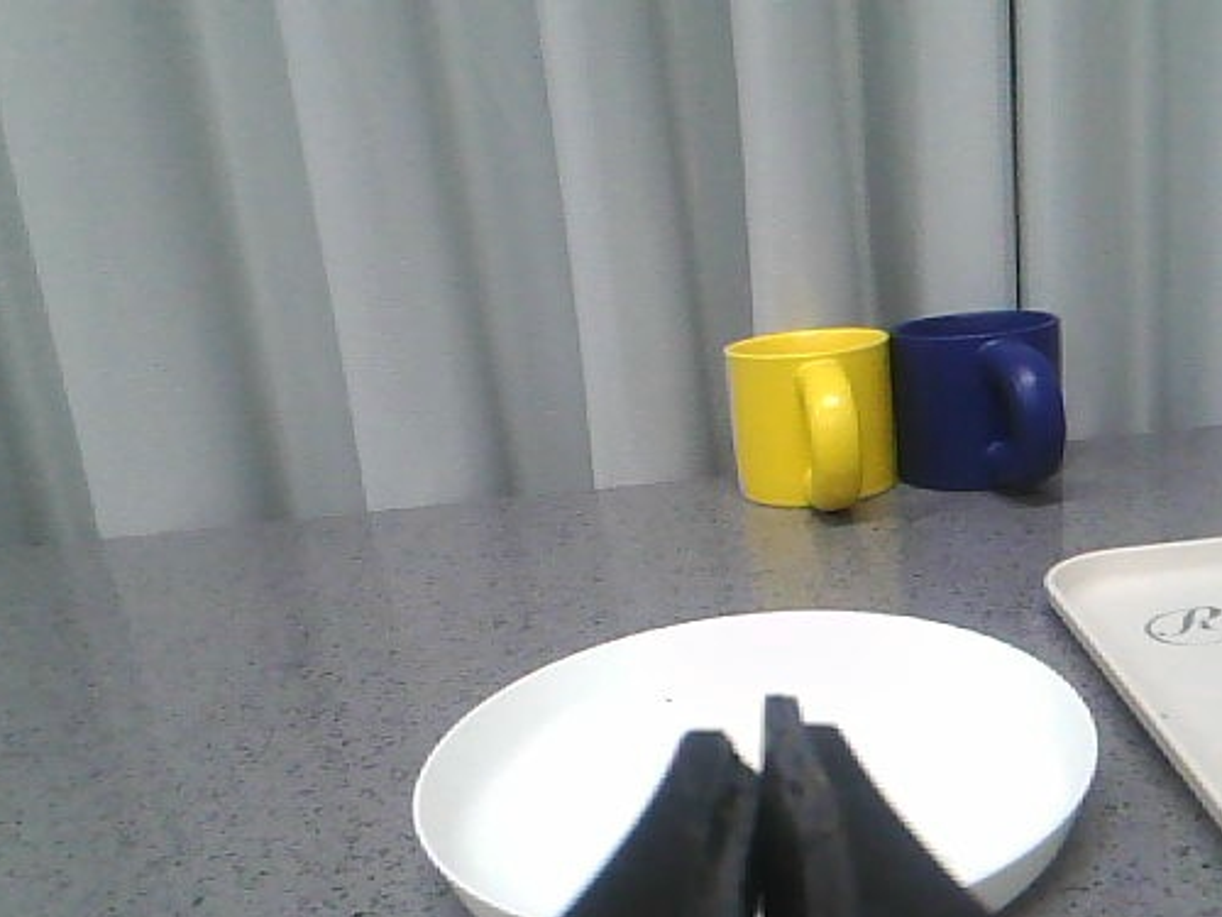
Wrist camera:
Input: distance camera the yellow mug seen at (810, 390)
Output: About 59.2cm
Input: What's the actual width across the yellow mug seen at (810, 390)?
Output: About 8.3cm
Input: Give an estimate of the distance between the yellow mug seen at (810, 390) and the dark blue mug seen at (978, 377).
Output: About 8.7cm
